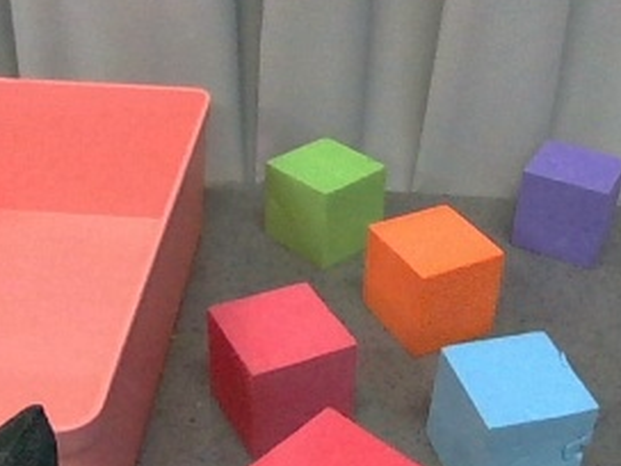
Camera distance of point column 154, row 373? [mm] A rough figure will do.
Answer: 490mm
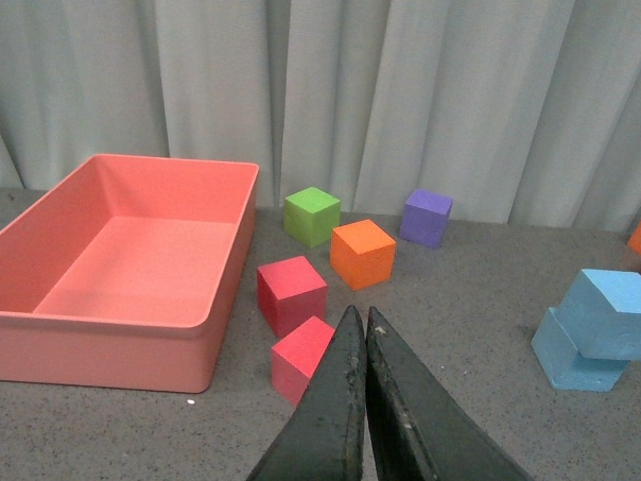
Camera distance of point column 253, row 456? [mm] A rough figure will do.
Answer: 353mm
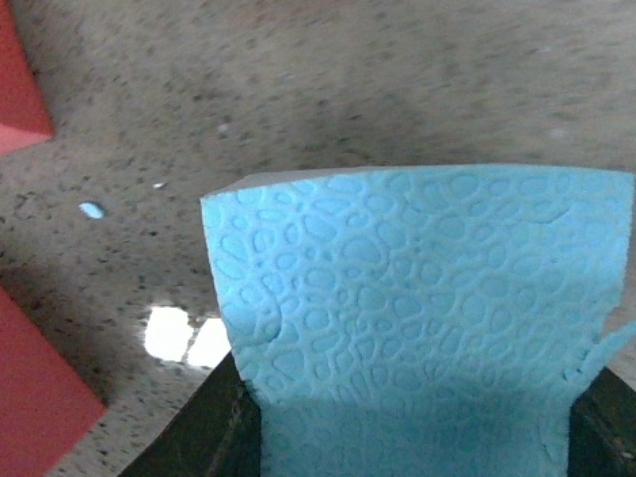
Camera distance of point column 482, row 411? [mm] A rough figure will do.
Answer: 75mm
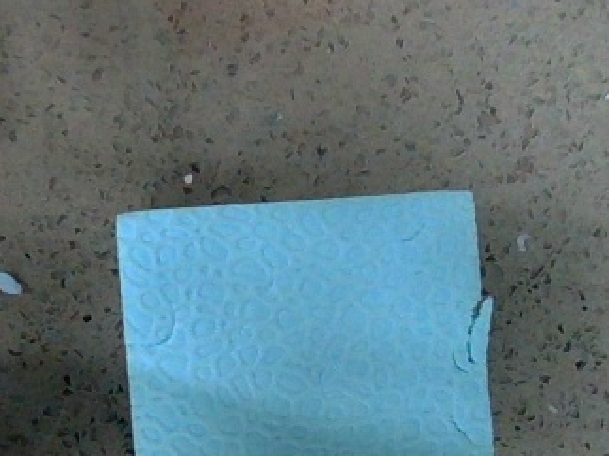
Camera distance of point column 336, row 423? [mm] A rough figure will do.
Answer: 112mm
